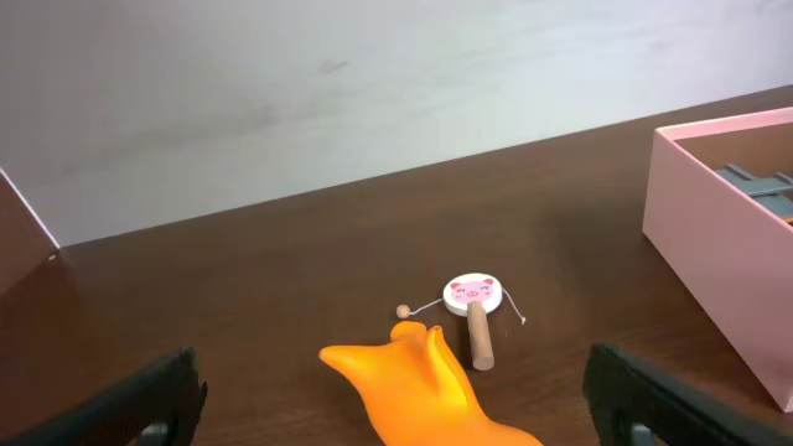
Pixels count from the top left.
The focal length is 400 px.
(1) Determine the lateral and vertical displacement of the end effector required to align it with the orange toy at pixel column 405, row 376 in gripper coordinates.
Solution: right by 0.5cm; down by 10.3cm
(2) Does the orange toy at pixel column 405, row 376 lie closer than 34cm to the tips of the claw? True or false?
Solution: true
